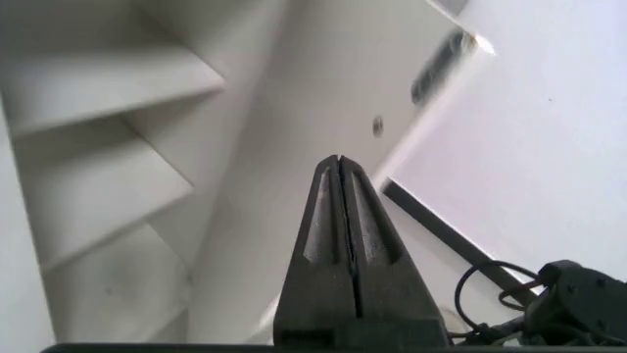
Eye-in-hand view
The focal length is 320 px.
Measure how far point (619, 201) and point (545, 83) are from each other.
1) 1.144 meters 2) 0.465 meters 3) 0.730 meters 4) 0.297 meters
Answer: 4)
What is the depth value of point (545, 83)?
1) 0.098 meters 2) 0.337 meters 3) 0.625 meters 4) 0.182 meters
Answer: 3)
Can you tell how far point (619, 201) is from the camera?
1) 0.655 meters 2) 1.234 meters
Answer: 1)
